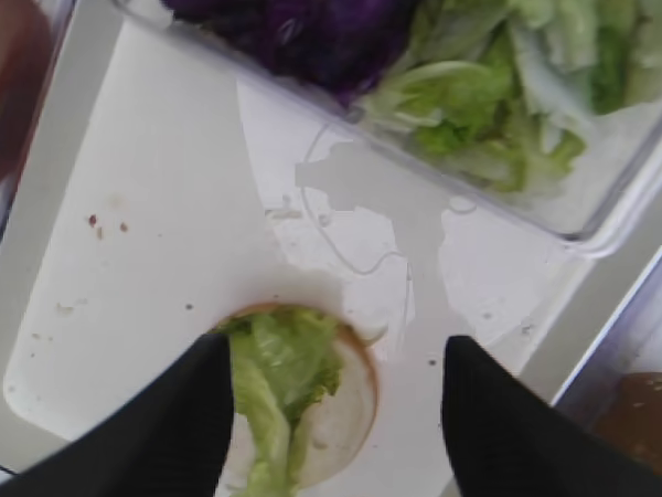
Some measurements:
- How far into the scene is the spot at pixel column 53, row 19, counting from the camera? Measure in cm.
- The camera is 22.1 cm from the spot at pixel column 53, row 19.
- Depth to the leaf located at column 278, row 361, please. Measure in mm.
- About 229 mm from the camera.
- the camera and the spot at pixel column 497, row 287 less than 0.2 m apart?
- no
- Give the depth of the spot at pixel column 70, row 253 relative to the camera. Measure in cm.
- The spot at pixel column 70, row 253 sits about 26.6 cm away.
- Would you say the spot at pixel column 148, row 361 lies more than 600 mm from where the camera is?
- no
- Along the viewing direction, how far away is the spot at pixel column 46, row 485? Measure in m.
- About 0.067 m from the camera.
